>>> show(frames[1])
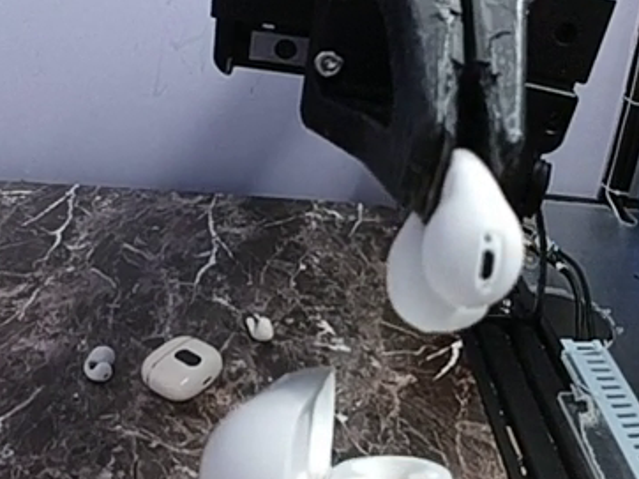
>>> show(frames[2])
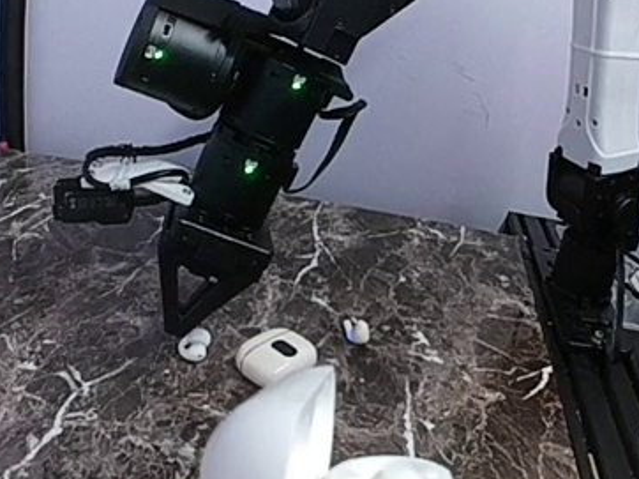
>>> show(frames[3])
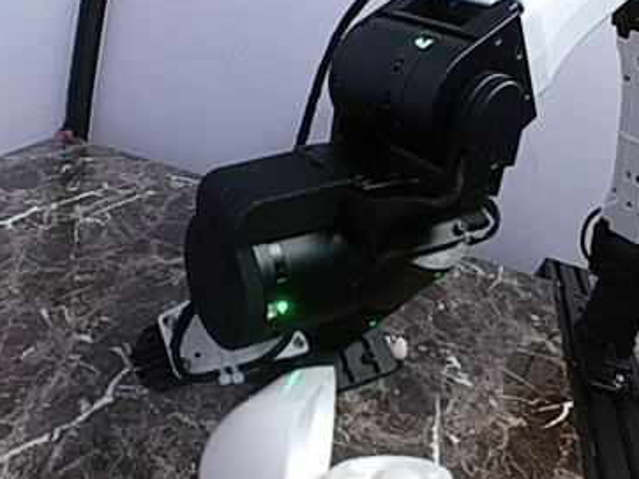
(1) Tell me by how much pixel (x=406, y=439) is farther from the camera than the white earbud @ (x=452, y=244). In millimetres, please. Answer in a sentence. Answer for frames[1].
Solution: It's 303 mm deeper.
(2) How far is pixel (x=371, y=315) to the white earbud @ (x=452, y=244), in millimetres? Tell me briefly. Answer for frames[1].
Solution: Close to 437 mm.
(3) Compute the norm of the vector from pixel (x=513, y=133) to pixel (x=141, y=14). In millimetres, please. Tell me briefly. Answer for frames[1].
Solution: Around 701 mm, point to point.
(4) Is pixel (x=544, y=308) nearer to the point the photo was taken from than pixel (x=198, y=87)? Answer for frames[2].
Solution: No
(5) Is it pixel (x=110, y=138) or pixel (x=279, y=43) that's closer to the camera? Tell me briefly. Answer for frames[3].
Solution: Pixel (x=279, y=43), it seems.
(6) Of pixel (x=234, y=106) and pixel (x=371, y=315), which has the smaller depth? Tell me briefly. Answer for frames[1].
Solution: Pixel (x=371, y=315), I think.
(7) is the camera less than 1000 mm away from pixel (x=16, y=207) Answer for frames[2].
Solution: Yes
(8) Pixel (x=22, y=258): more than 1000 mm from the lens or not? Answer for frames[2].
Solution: No
